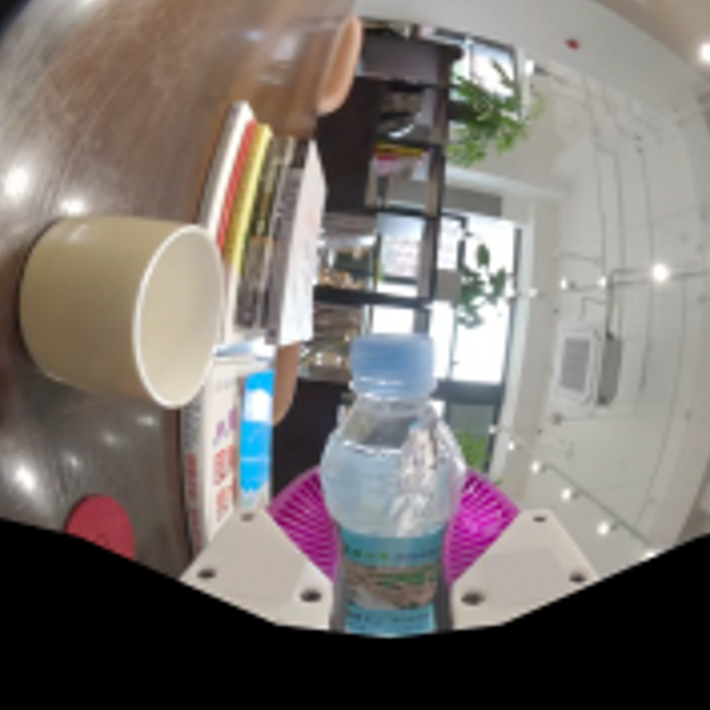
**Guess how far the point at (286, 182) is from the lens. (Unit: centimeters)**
In this image, the depth of the point at (286, 182) is roughly 34.1 cm.

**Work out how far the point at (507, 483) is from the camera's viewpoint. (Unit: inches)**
The z-distance from the camera to the point at (507, 483) is 223.0 in.

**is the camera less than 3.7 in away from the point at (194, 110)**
Nope

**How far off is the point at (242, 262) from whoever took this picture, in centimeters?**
The distance from the camera to the point at (242, 262) is 33.1 cm.

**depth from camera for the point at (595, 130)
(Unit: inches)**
Looking through the camera, the point at (595, 130) is about 143.3 in away.

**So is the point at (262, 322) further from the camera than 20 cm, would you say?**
Yep

